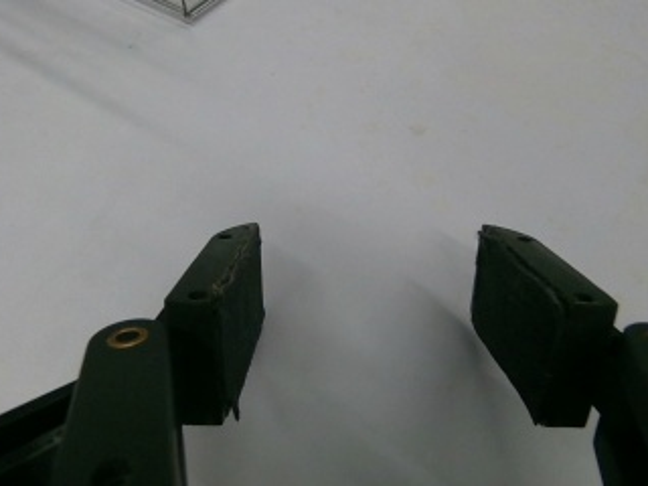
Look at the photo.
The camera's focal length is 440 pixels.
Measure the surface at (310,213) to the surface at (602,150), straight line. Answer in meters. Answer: 0.106 m.
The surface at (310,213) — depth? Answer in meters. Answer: 0.133 m.
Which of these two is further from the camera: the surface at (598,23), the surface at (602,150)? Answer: The surface at (598,23).
